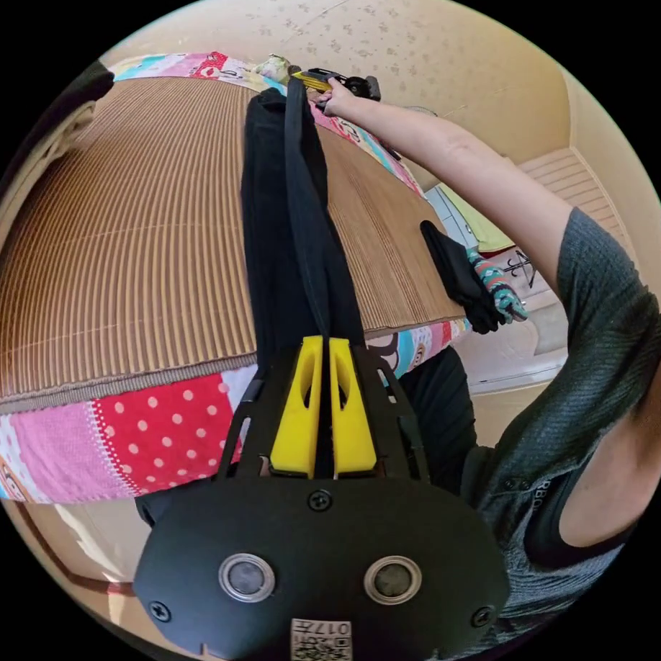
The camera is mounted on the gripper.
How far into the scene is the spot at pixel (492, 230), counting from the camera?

72 inches

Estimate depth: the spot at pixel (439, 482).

17 inches

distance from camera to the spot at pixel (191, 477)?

6 inches

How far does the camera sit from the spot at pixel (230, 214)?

10 inches

